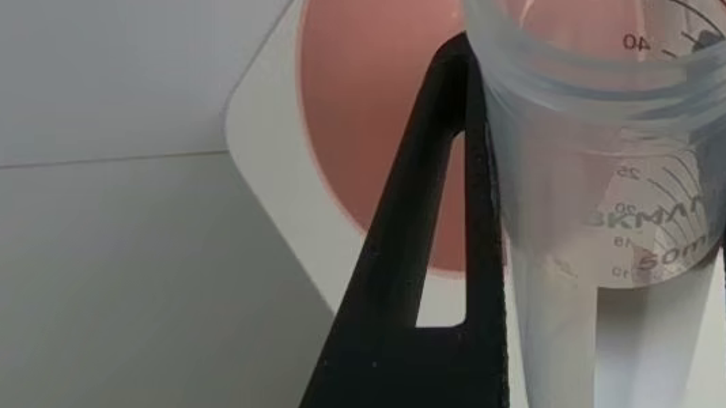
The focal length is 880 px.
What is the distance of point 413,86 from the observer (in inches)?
14.48

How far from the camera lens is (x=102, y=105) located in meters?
0.435

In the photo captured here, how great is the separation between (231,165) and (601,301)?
0.433 meters

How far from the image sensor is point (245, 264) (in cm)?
63.3

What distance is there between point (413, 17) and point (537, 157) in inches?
10.75

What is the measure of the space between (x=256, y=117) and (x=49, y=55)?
117 mm

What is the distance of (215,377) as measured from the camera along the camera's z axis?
75.3cm

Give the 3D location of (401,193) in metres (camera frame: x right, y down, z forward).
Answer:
(0.005, -0.001, 0.099)

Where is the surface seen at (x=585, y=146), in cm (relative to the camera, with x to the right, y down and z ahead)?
(2.5, -0.6, 9.6)

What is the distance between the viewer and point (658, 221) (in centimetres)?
10.2

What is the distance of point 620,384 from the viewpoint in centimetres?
13.0

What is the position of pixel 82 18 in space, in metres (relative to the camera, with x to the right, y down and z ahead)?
(-0.115, -0.079, 0.386)

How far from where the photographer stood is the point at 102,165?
46.8 cm

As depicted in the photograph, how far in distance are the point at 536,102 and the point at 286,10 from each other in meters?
0.378

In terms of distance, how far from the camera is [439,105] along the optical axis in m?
0.113

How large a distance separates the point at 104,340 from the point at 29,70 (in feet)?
0.806

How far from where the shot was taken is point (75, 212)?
0.482 meters
